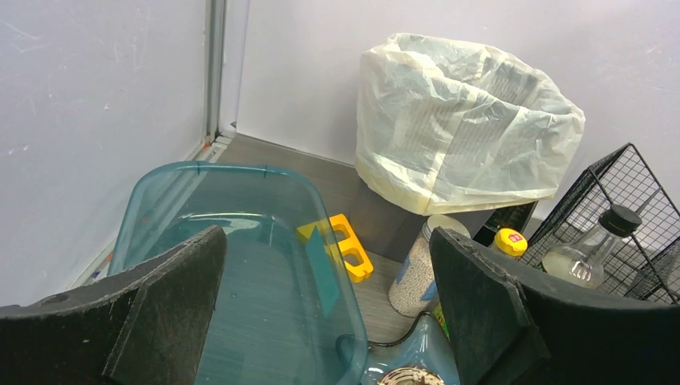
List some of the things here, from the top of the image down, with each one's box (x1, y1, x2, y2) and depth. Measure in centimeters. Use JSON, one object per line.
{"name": "lined trash bin", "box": [355, 34, 585, 216], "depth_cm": 39.9}
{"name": "teal plastic bin", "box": [109, 162, 367, 385], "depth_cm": 44.9}
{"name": "clear glass bottle", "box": [540, 205, 642, 289], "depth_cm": 39.2}
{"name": "yellow plastic tool", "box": [297, 214, 374, 282], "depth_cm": 55.6}
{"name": "clear jar", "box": [388, 215, 470, 317], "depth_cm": 46.1}
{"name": "yellow cap bottle", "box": [493, 228, 528, 260], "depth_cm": 37.1}

